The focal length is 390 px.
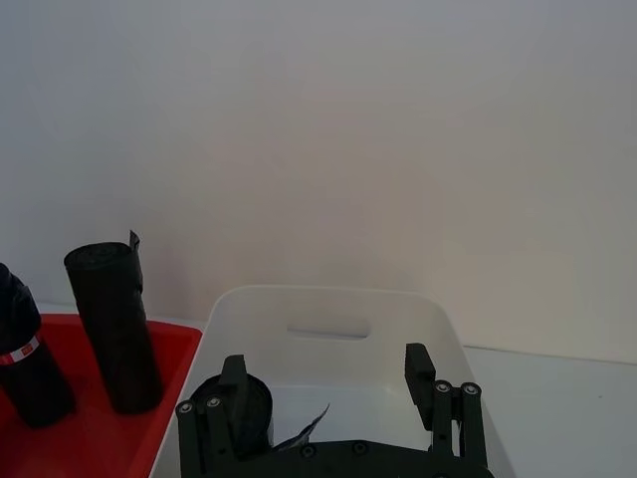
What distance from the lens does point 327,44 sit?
310mm

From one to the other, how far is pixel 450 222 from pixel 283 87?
201 mm

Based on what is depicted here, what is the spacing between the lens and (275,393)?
1.251 ft

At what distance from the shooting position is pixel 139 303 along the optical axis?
1.039ft

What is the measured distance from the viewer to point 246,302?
0.349 metres

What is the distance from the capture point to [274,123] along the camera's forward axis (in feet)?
1.135

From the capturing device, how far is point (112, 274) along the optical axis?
285 millimetres

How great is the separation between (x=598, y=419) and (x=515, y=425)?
0.091 m

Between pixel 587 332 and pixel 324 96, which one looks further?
pixel 587 332

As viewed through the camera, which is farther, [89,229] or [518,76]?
[89,229]

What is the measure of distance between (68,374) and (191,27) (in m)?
0.345

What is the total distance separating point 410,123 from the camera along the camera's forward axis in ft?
1.105

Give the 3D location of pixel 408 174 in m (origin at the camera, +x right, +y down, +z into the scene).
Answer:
(0.085, -0.060, 0.360)

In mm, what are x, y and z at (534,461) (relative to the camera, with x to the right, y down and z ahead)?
(196, 200, 349)

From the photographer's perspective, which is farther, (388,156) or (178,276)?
(178,276)

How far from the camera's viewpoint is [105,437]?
1.114 ft

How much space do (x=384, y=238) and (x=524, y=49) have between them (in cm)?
19.8

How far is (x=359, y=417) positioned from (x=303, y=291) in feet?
0.435

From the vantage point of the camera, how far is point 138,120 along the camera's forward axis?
355mm

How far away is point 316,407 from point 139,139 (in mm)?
302

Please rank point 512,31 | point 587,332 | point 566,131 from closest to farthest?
1. point 512,31
2. point 566,131
3. point 587,332

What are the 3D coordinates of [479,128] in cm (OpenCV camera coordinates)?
(13.9, -9.5, 33.4)

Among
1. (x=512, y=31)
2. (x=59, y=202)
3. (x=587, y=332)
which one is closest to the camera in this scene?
(x=512, y=31)
